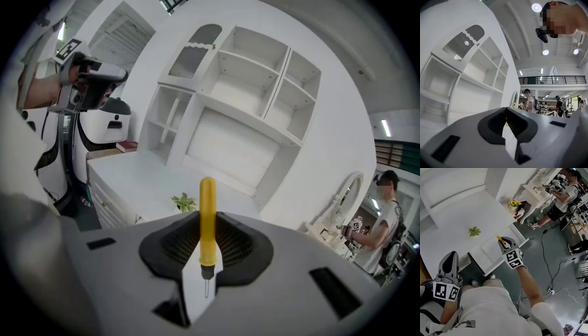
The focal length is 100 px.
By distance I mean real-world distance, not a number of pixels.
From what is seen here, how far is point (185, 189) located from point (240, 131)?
1.952 feet

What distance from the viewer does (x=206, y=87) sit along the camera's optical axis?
1.826 feet

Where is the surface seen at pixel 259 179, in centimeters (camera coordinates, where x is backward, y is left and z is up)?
(-79.6, -42.5, -13.3)

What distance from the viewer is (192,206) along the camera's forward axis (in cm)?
33.8

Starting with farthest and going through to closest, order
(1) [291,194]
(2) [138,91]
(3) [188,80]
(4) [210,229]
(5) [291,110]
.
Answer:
1. (2) [138,91]
2. (1) [291,194]
3. (5) [291,110]
4. (3) [188,80]
5. (4) [210,229]

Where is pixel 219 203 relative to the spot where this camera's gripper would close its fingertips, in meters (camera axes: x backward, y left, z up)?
(-0.428, -0.059, -0.167)

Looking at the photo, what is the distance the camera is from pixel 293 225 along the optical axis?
0.744 metres

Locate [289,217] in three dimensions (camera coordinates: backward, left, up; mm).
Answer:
(-730, -761, -507)

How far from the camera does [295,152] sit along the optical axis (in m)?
0.494

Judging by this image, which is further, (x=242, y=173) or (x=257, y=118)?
(x=242, y=173)

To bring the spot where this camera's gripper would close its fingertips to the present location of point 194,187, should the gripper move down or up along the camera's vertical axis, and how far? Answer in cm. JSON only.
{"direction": "down", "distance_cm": 8.2}

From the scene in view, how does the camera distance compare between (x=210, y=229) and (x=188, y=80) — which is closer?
(x=210, y=229)

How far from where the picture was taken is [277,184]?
561mm

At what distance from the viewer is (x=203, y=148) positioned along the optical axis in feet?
2.697

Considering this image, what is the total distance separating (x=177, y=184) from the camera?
528mm

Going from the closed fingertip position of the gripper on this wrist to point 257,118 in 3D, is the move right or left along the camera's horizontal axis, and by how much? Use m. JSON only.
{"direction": "right", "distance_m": 0.261}

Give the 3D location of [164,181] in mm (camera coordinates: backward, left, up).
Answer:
(-487, 244, -88)

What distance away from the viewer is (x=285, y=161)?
1.870ft

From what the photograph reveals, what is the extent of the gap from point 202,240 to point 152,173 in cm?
50.3

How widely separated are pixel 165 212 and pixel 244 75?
93.5 centimetres

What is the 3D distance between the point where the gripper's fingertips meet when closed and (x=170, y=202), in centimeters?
33.6

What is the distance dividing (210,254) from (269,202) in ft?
2.041

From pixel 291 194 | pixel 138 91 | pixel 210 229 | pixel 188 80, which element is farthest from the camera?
pixel 138 91

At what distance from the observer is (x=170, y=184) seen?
1.607ft

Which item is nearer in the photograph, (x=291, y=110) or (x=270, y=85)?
(x=270, y=85)

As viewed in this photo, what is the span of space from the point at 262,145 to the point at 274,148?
0.111 metres

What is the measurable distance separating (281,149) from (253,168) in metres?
0.271
